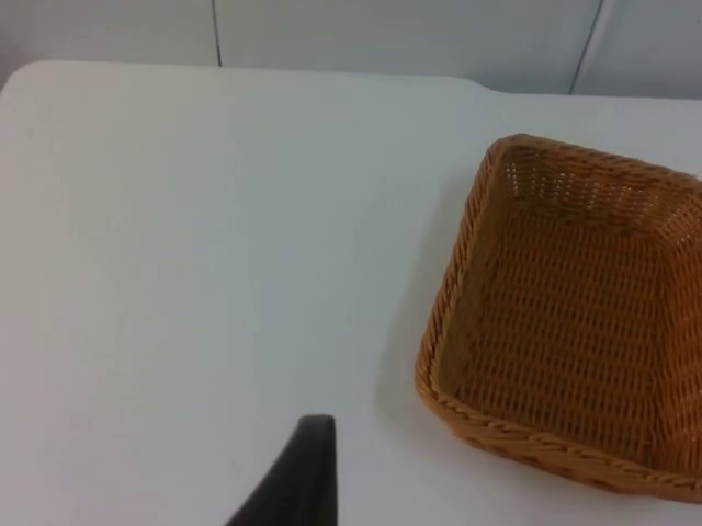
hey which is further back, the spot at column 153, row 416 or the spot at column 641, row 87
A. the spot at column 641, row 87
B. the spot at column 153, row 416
A. the spot at column 641, row 87
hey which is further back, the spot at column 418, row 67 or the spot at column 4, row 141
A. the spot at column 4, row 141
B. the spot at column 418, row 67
B. the spot at column 418, row 67
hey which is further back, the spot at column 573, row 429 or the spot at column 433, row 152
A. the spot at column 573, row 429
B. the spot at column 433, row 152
B. the spot at column 433, row 152
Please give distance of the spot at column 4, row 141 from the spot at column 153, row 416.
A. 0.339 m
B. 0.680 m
A. 0.339 m
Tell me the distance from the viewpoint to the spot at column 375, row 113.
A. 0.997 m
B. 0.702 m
B. 0.702 m
